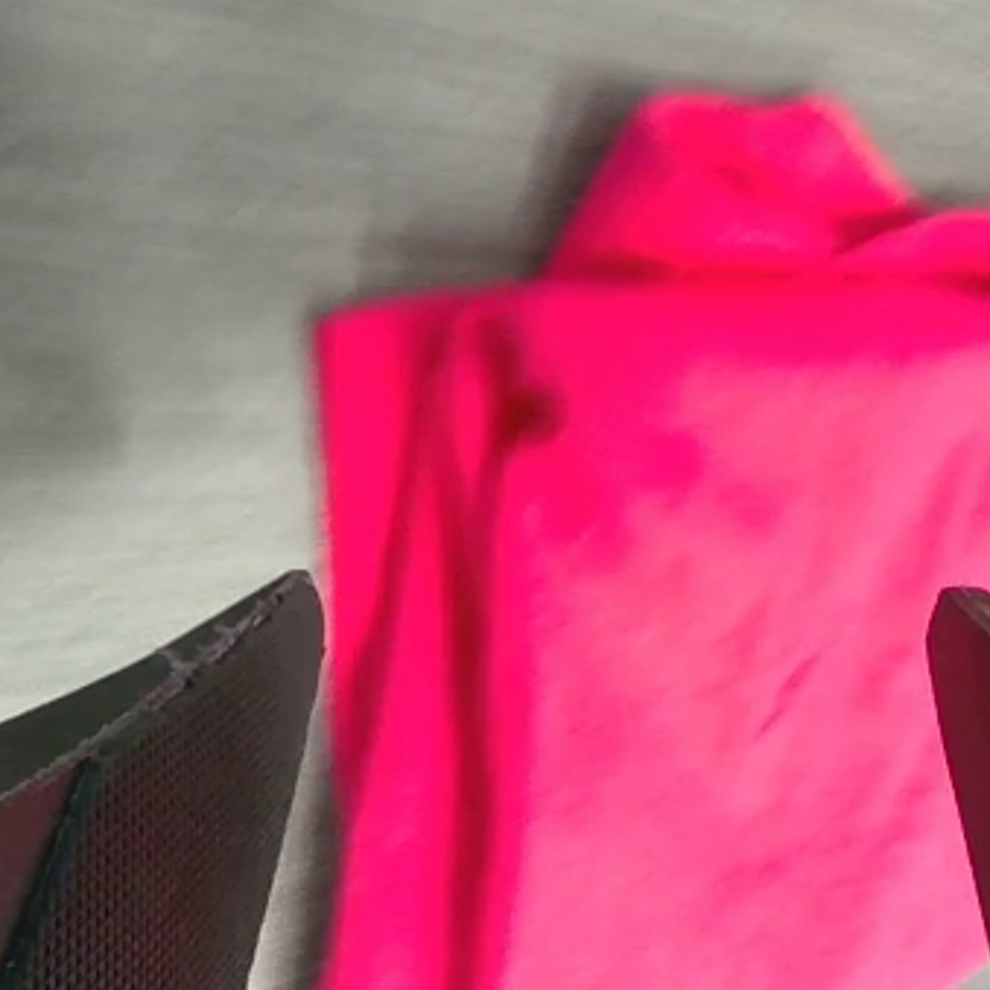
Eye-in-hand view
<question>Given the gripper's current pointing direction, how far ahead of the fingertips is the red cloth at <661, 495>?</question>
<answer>Around 3.8 centimetres to go.</answer>
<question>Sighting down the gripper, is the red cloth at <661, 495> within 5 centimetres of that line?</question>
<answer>yep</answer>
